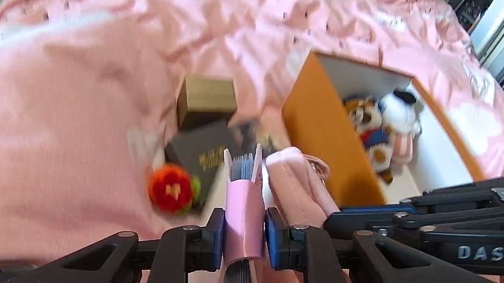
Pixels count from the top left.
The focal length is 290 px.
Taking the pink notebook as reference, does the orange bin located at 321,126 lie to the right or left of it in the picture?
right

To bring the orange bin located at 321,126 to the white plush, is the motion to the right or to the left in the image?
right

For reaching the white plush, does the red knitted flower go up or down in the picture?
up

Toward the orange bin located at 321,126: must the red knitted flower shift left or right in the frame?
right

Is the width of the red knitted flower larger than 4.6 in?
No.

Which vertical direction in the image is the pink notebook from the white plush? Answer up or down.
down

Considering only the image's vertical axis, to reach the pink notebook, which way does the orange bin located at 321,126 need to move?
down

